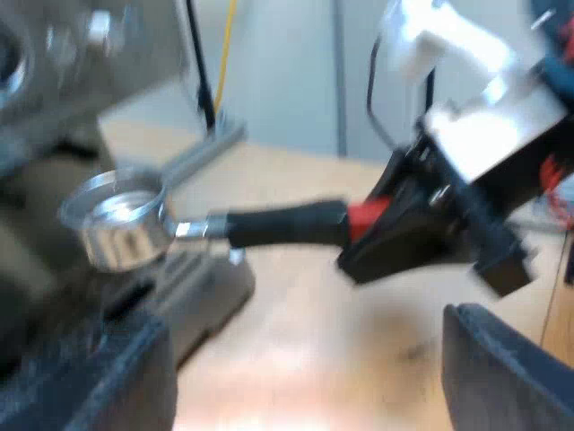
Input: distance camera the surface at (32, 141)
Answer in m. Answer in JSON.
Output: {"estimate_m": 0.300}
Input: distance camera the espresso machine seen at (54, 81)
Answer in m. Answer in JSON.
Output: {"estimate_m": 0.305}
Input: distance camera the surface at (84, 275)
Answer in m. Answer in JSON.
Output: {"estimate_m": 0.478}
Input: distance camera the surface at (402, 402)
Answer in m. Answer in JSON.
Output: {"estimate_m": 0.413}
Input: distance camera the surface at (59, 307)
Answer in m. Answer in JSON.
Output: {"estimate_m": 0.445}
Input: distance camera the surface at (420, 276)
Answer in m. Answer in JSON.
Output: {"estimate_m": 0.534}
